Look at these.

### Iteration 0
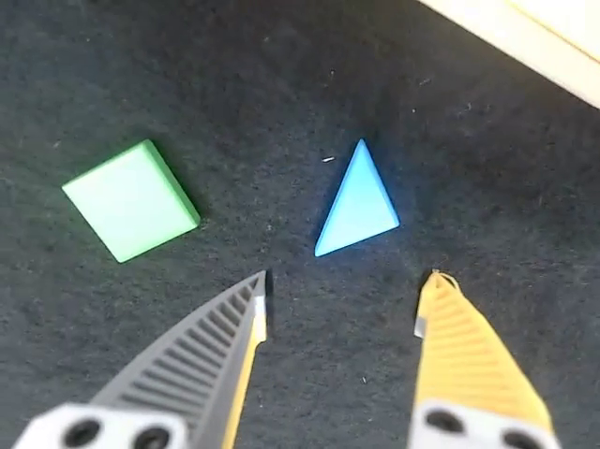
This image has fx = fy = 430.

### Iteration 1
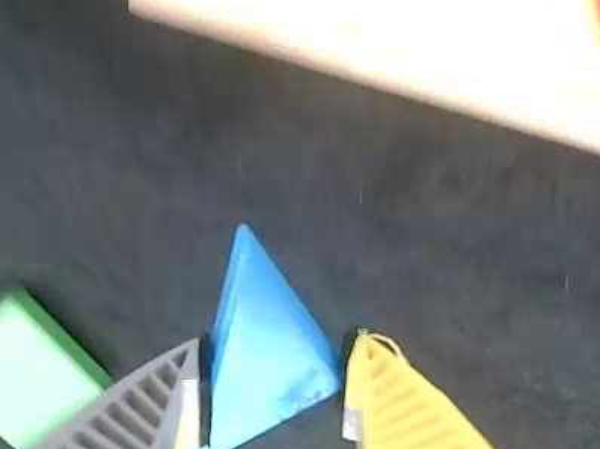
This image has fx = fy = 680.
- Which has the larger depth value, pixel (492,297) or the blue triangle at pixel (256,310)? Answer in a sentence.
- I'd go with pixel (492,297).
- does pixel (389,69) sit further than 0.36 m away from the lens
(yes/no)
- no
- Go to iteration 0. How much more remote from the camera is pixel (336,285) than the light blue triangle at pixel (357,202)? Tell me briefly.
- Estimated 0.024 m.
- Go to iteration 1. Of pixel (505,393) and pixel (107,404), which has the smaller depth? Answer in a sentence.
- Pixel (107,404) is nearer.
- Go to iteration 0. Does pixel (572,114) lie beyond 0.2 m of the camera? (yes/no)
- no
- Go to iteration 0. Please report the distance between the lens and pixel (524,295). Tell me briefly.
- Roughly 0.179 m.
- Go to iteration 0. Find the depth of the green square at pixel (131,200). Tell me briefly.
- Approximately 0.157 m.
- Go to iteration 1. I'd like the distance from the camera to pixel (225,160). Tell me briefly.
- Looks like 0.175 m.
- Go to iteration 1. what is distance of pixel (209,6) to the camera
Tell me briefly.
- About 0.158 m.
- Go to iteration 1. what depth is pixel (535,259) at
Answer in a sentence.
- It's 0.186 m away.
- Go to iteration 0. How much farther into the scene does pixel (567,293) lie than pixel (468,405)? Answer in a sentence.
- I'd say 0.099 m.
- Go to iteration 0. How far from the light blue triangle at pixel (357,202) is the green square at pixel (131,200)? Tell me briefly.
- Estimated: 0.083 m.
